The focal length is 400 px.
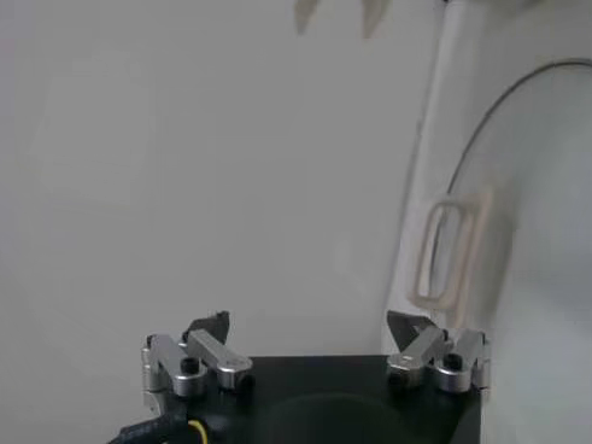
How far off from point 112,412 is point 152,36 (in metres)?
0.641

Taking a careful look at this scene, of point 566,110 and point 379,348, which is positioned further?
point 379,348

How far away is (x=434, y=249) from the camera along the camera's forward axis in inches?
17.93

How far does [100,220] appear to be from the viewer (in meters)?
0.645

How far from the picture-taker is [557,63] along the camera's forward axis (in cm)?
27.6

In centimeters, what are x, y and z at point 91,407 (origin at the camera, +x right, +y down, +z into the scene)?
(-37.1, 33.5, 70.1)

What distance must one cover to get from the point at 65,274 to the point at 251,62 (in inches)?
18.38

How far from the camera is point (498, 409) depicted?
27.4 cm

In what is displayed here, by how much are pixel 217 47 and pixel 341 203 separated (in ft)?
1.000

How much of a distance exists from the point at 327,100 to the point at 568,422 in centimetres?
50.3

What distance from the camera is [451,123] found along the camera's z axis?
1.568 ft

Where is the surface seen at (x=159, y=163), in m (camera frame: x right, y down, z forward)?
(-0.218, -0.093, 0.629)

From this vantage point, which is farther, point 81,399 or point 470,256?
point 81,399

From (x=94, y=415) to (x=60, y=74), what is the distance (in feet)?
1.933

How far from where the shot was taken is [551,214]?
0.835 feet

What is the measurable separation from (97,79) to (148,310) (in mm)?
382

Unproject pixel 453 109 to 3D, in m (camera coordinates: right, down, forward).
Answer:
(0.188, -0.134, 0.476)

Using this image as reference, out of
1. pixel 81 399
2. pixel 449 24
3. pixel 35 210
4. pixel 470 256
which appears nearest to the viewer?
pixel 470 256

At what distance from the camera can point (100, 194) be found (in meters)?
0.636

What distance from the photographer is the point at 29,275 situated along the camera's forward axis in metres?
0.665

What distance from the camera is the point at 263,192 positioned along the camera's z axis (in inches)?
24.92

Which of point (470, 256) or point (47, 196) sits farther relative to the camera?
point (47, 196)

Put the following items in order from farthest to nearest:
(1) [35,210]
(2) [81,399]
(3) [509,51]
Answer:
(2) [81,399] → (1) [35,210] → (3) [509,51]
